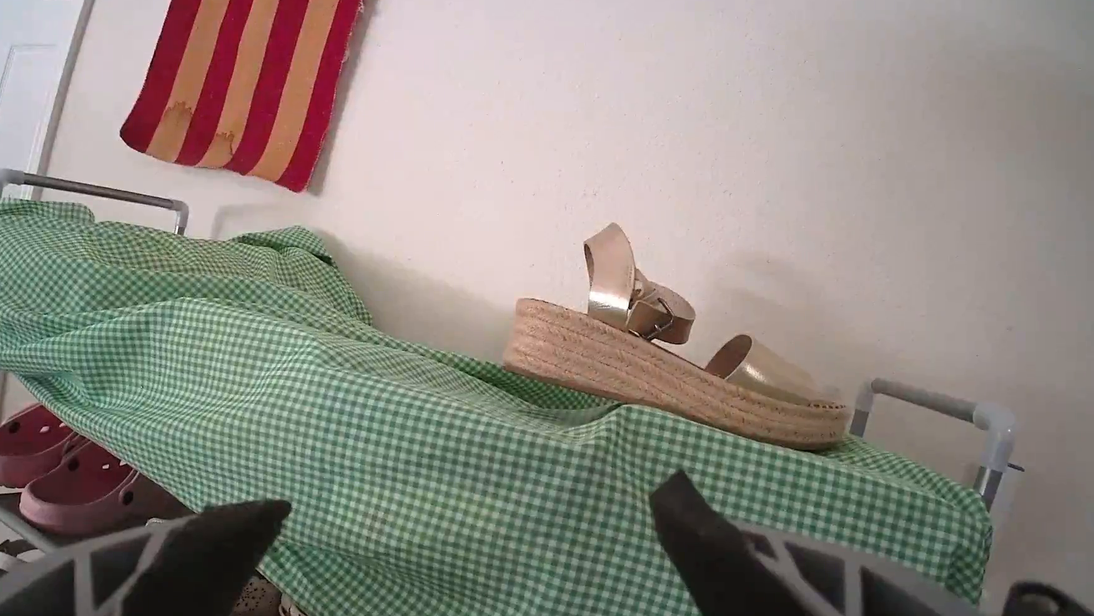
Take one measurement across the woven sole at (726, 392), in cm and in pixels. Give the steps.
Physical size ≈ 24.6 cm
Edges: (511, 332), (845, 425)
Apparent size = √((845 - 511)² + (425 - 332)²) = 347 px
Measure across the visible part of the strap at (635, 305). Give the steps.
Physical size ≈ 9.0 cm
Edges: (584, 249), (669, 342)
Apparent size = √((669 - 584)² + (342 - 249)²) = 126 px
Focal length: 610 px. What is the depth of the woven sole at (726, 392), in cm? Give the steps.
Depth = focal length × physical size / apparent size = 610 × 24.6 / 347 = 43.2 cm
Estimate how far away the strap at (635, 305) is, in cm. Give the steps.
Depth = focal length × physical size / apparent size = 610 × 9.0 / 126 = 43.6 cm
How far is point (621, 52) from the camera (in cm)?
66.0
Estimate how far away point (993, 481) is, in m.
0.289
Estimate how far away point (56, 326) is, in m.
0.461
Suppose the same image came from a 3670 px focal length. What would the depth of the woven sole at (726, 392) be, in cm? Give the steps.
Depth = focal length × physical size / apparent size = 3670 × 24.6 / 347 = 260.2 cm
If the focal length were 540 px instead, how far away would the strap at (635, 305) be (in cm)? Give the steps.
Depth = focal length × physical size / apparent size = 540 × 9.0 / 126 = 38.6 cm
